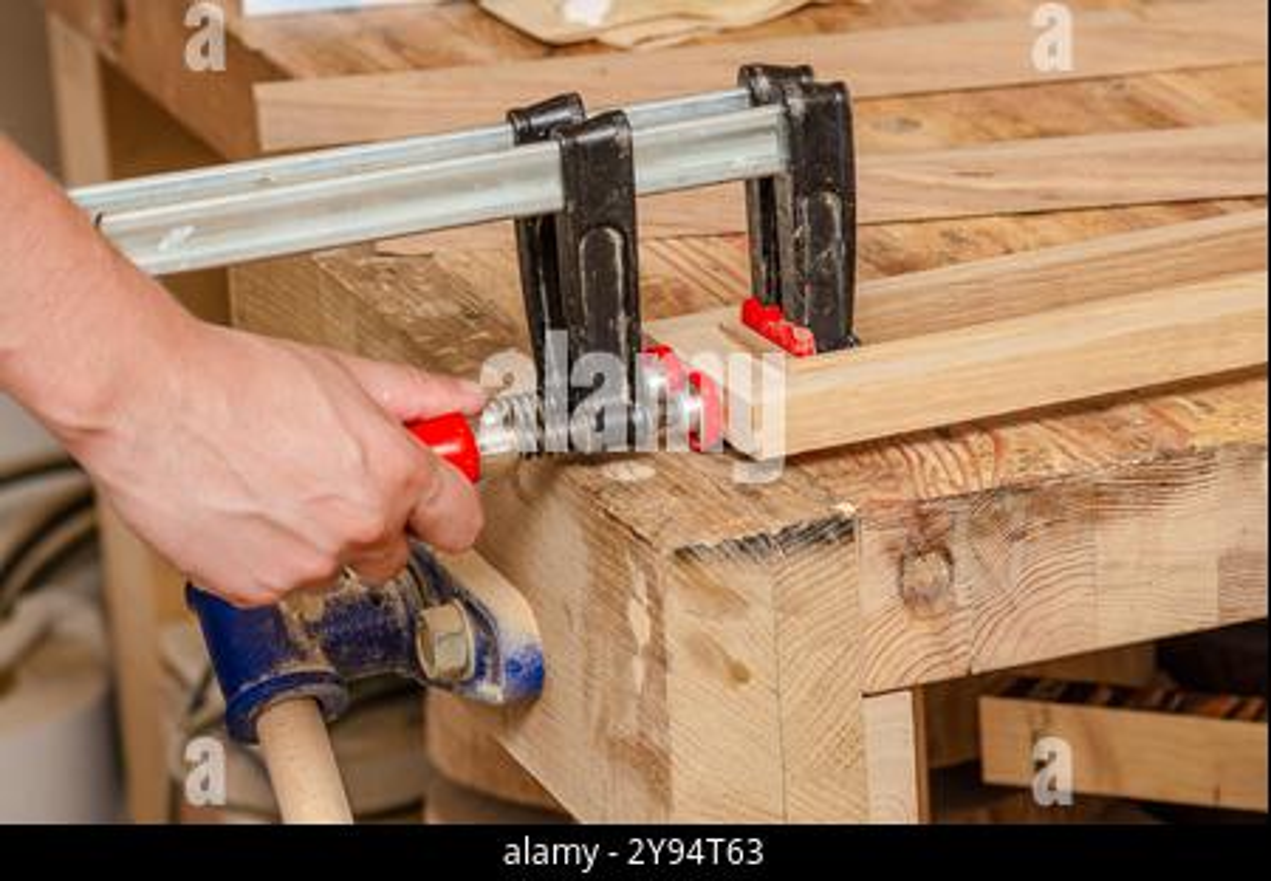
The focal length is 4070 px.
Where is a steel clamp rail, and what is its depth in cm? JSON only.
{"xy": [416, 187], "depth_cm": 170.4}
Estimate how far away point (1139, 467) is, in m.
1.752
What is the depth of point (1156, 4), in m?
2.106
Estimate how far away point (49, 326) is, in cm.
164.3
